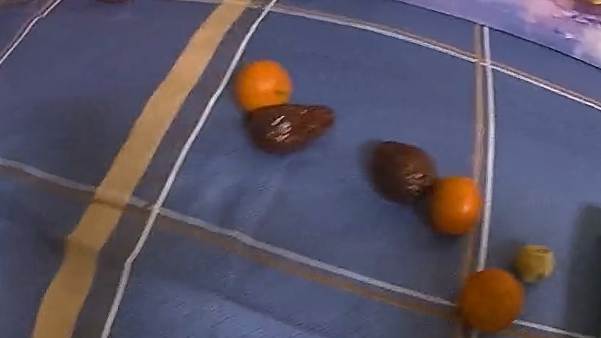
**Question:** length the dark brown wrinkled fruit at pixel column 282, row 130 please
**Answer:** 5.5 centimeters.

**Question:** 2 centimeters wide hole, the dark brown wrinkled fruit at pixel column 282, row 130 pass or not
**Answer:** No.

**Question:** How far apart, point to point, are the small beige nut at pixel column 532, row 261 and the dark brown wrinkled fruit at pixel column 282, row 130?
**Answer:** 17.3 centimeters.

